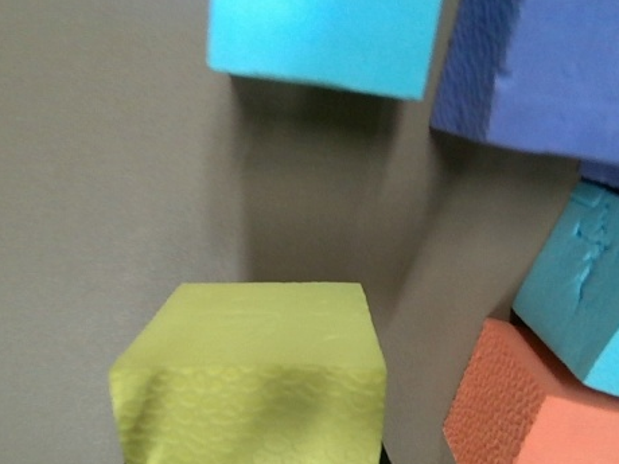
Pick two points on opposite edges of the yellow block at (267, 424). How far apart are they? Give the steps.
True span ≈ 5.7 cm
Opposite edges: (117, 424), (381, 424)
Span in pixels = 381 − 117 = 264 px
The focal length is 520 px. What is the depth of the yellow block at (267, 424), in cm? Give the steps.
Depth = focal length × true span ÷ span in pixels = 520 × 5.7 ÷ 264 = 11.2 cm
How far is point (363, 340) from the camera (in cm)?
12.0
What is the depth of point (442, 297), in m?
0.224
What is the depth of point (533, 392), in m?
0.180
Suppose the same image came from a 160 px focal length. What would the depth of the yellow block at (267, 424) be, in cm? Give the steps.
Depth = focal length × true span ÷ span in pixels = 160 × 5.7 ÷ 264 = 3.5 cm
